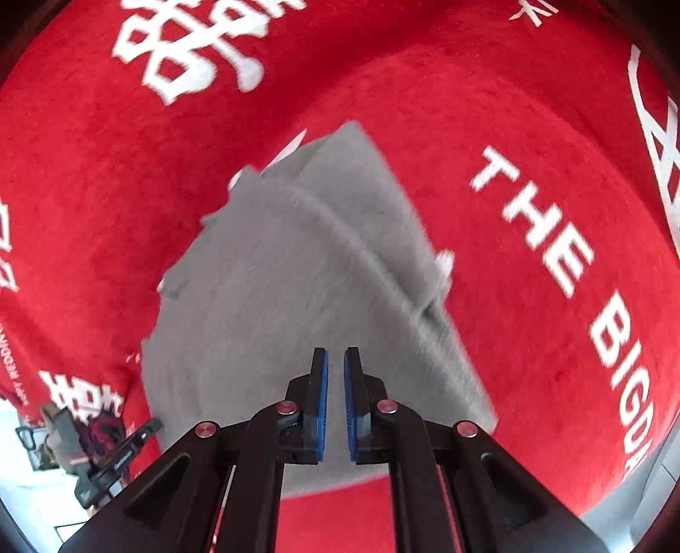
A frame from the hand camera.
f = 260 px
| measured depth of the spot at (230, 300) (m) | 0.215 |
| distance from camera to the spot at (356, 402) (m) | 0.082 |
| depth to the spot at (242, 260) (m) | 0.210 |
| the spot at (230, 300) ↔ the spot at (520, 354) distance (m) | 0.217 |
